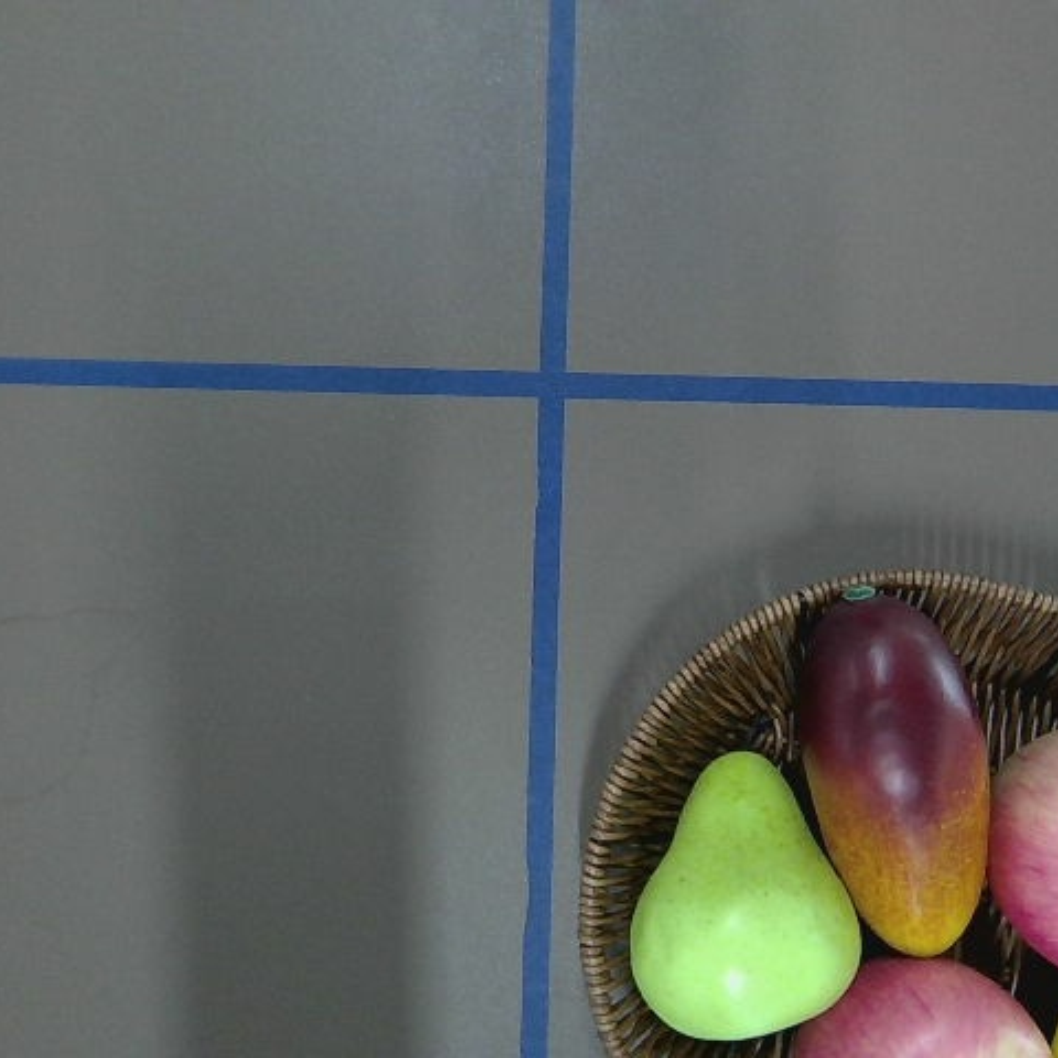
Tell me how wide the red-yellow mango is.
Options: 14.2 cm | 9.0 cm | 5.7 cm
5.7 cm
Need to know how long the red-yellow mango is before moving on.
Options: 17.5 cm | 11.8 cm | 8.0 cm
11.8 cm
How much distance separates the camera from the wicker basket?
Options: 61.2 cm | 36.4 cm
36.4 cm
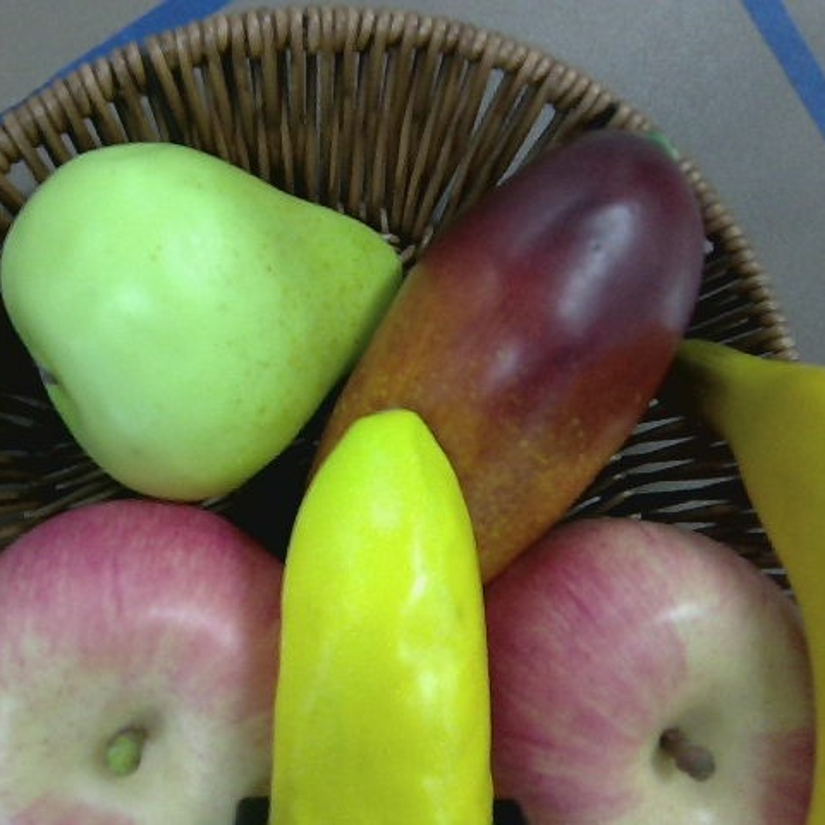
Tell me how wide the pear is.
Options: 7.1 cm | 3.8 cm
7.1 cm
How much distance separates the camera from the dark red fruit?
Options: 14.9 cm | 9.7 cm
14.9 cm
